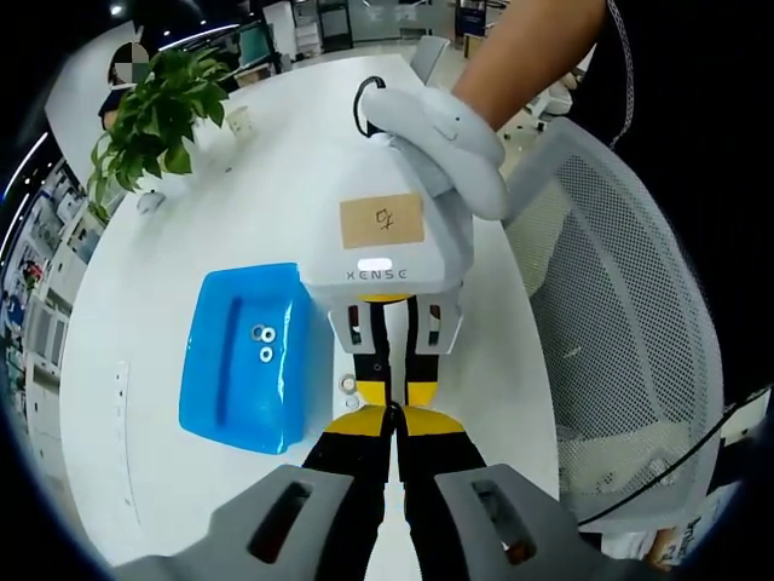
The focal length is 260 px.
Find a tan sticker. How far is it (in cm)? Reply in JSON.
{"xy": [382, 220], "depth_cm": 7.3}
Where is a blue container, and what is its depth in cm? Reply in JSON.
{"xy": [243, 402], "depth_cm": 20.9}
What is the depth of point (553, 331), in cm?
28.5
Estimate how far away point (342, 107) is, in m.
0.523
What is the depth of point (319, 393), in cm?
21.7
